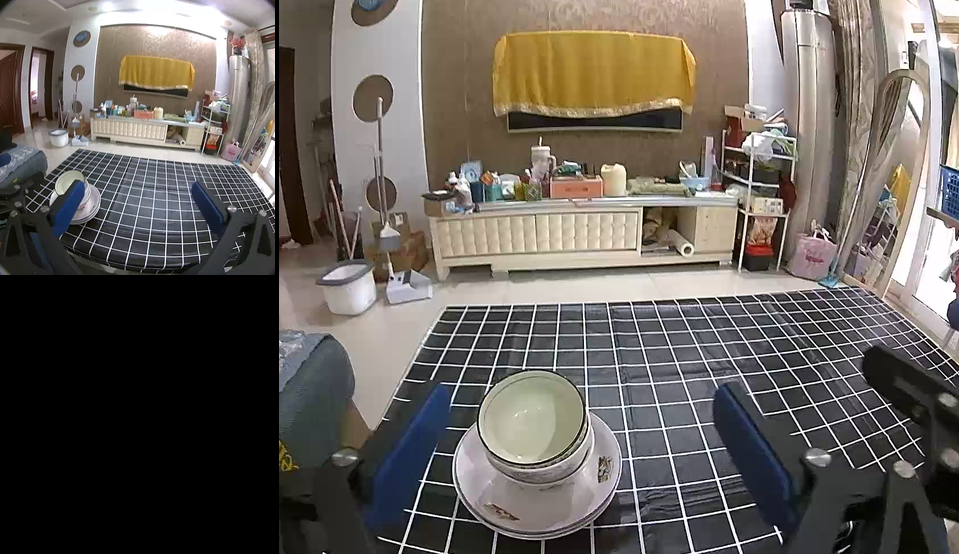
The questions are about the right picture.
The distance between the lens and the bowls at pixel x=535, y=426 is 29.8 cm.
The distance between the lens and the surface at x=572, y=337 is 61.6 cm.
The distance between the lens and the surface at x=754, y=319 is 69.3 cm.
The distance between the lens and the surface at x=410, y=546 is 22.7 cm.
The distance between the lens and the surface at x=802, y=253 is 191.2 cm.
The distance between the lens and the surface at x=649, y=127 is 190.7 cm.
